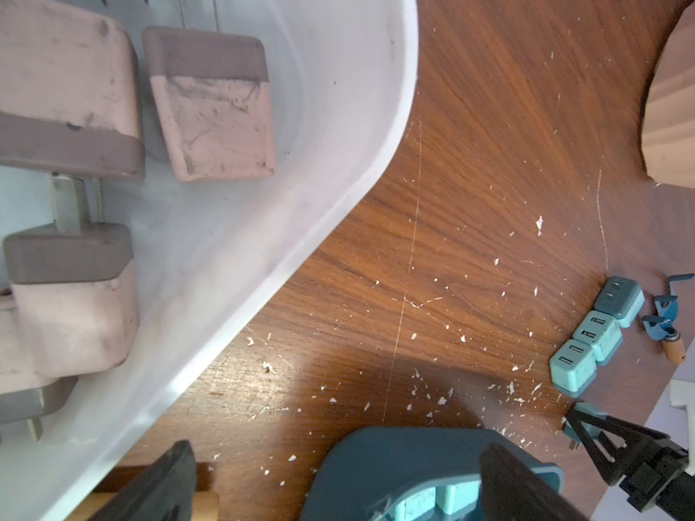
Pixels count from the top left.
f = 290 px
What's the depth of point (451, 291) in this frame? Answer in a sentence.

Relative to the camera, point (451, 291) sits at a depth of 23.3 cm.

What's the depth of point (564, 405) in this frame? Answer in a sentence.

Relative to the camera, point (564, 405) sits at a depth of 38.4 cm.

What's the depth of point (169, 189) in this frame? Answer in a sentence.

Relative to the camera, point (169, 189) sits at a depth of 12.8 cm.

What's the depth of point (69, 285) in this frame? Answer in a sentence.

Relative to the camera, point (69, 285) sits at a depth of 8.7 cm.

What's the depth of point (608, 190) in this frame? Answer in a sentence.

Relative to the camera, point (608, 190) sits at a depth of 29.9 cm.

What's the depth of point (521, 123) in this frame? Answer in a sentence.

Relative to the camera, point (521, 123) sits at a depth of 22.3 cm.

